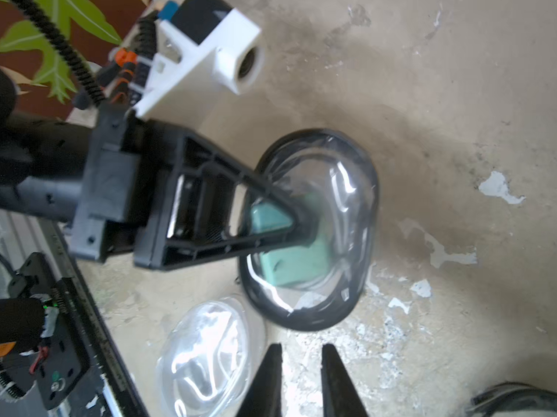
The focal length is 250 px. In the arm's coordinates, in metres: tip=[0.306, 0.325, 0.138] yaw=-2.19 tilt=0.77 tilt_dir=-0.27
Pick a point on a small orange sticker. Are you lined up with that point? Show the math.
Small orange sticker: pixel (4, 349)
Where the gripper would land if lowered vertically: (347, 319)
Offset right in the image ≈ -0.385 m
Offset up in the image ≈ -0.044 m
Image right, in the arm's axes = (cos(yaw), sin(yaw)) = (cos(-2.19), sin(-2.19)) = (-0.580, -0.814)
Image up, in the arm's axes = (-sin(yaw), cos(yaw)) = (0.814, -0.580)
Move = offset right × image right + offset up × image up = -0.385 × (-0.580, -0.814) + (-0.044) × (0.814, -0.580) = (0.187, 0.339) m
New position = tip + move = (0.306, 0.325) + (0.187, 0.339) = (0.493, 0.664) m
Distance to move = √(0.187² + 0.339²) = 0.387 m
Lined up (within 0.02 m)? 0.387 ≥ 0.02, so no
